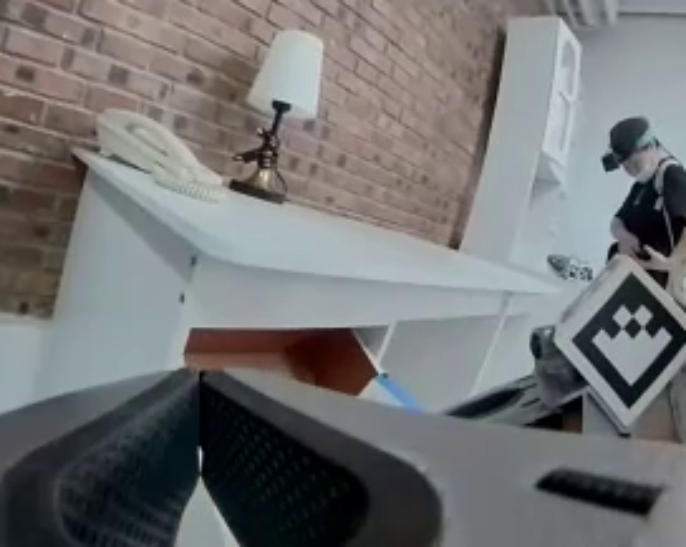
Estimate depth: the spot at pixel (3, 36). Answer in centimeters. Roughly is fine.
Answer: 39
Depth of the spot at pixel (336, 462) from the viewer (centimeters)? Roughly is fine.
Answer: 8
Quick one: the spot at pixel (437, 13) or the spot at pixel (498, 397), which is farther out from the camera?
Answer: spot at pixel (437, 13)
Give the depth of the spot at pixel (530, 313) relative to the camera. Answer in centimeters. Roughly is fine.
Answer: 116
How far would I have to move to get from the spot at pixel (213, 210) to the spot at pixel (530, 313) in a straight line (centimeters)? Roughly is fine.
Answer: 105
